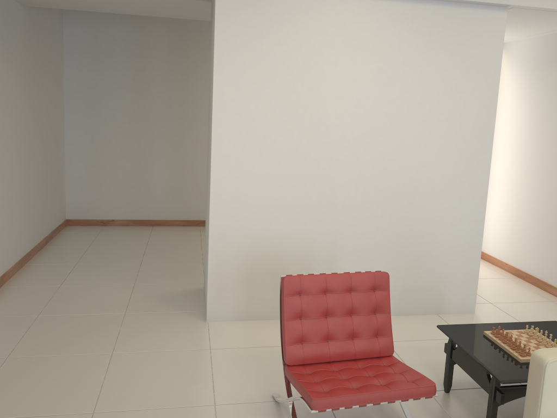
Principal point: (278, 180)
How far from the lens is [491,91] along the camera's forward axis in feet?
13.9

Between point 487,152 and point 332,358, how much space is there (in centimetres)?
250

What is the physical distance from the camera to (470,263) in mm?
4432

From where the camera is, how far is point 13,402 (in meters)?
2.85

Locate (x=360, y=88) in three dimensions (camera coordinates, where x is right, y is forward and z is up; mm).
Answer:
(686, 4011, 767)

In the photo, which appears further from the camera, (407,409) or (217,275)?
(217,275)

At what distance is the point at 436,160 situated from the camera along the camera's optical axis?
4.22 metres

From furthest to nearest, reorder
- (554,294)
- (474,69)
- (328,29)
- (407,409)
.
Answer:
(554,294)
(474,69)
(328,29)
(407,409)

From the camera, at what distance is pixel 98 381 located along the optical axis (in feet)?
10.2

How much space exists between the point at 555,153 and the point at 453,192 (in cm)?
166

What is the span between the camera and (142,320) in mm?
4025

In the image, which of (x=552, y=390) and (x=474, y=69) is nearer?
(x=552, y=390)

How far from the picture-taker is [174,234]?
6.86m

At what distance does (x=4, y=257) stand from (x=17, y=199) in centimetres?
65

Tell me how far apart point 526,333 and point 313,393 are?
1594mm

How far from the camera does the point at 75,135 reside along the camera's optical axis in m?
6.90

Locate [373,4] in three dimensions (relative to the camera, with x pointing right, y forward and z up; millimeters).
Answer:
(774, 3928, 1439)

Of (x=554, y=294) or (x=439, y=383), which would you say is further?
(x=554, y=294)

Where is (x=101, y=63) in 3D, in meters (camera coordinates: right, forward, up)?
(-2.51, 6.83, 1.66)

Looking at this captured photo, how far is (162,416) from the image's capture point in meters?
2.79

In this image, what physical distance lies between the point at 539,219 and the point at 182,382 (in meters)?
4.24

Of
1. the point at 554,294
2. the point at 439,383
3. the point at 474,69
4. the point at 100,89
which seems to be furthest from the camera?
the point at 100,89

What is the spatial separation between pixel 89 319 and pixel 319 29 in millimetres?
3041
